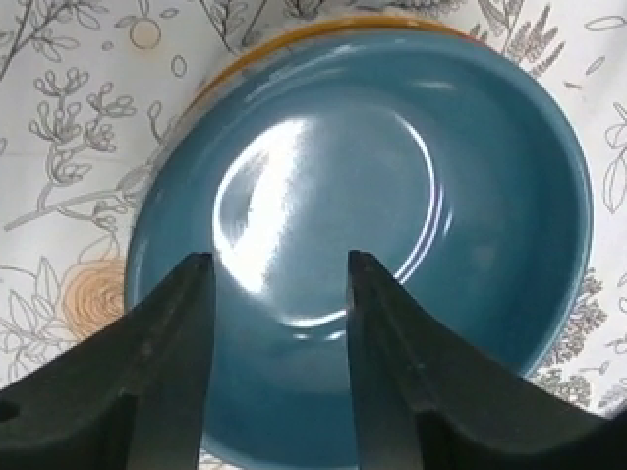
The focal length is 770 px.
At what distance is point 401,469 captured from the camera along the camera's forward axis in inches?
3.15

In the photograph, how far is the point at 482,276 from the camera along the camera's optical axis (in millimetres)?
223

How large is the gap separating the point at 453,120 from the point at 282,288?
0.068 metres

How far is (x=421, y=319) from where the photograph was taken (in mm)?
107

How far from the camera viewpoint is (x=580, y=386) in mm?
313

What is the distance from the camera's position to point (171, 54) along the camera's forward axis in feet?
0.738

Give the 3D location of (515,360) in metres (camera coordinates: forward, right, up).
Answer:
(0.213, 0.054, -0.033)

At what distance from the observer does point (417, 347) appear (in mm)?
96

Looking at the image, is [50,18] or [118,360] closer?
[118,360]

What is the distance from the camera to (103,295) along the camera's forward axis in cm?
26.5

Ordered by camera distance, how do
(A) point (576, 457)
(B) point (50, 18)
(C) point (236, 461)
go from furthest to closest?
(B) point (50, 18)
(C) point (236, 461)
(A) point (576, 457)

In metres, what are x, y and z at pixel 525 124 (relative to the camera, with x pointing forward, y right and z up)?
(0.186, 0.051, 0.027)

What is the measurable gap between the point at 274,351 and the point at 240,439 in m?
0.031

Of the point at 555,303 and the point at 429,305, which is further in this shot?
the point at 429,305

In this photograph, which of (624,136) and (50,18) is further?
(624,136)

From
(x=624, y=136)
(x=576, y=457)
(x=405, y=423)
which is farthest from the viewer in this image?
(x=624, y=136)

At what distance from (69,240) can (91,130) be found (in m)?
0.040

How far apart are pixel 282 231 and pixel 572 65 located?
107 millimetres

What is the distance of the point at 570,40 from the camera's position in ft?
0.782

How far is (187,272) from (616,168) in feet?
0.610

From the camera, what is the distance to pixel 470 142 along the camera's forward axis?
0.205m

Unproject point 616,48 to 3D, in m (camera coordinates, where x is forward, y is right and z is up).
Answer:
(0.242, 0.095, 0.059)

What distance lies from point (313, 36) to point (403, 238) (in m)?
0.083
